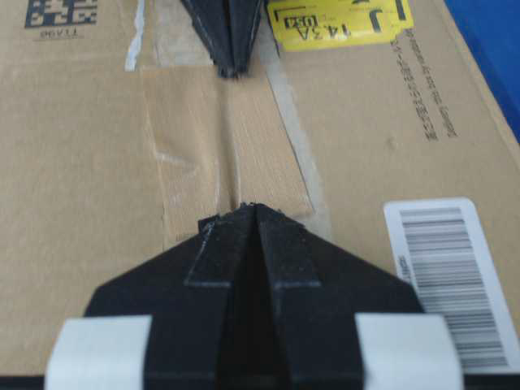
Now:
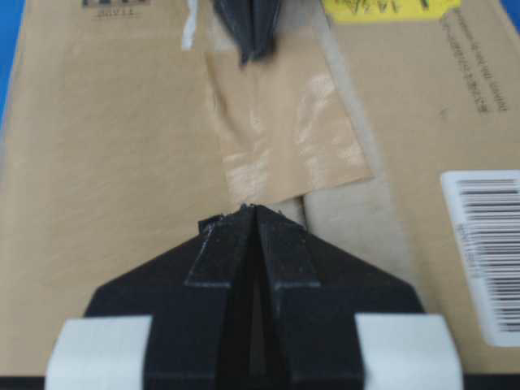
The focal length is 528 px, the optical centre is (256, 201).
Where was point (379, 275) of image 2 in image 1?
on the gripper
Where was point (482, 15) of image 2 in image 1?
[434, 38]
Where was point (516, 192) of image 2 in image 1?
[461, 220]
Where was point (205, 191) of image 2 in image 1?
[139, 223]
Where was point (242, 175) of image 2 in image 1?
[178, 206]
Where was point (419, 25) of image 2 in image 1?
[370, 48]
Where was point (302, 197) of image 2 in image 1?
hidden
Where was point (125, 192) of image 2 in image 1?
[56, 224]
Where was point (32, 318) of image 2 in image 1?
out of view
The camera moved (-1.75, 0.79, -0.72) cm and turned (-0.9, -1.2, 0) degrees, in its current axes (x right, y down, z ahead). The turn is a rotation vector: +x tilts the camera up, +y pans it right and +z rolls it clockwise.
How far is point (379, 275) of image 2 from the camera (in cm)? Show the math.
Same point in image 1: it moves with the camera, so can't triangulate
Depth by eye ~ 10.2 cm
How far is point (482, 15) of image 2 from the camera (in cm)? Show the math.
Same point in image 1: (434, 38)
Lens distortion: small
Without the rotation = (434, 38) rotated by (0.9, 1.2, 0) degrees = (447, 28)
Parallax in x = 447 - 482 = -35 px
Pixels from centre = 447 - 256 = 191 px
Depth = (focal length * move right - pixels from centre * move ahead) / parallax = (528 * (-1.75) - 191 * (-0.72)) / (-35) = (-924 - (-137.52)) / (-35) = -786.48 / (-35) = 22.5 cm
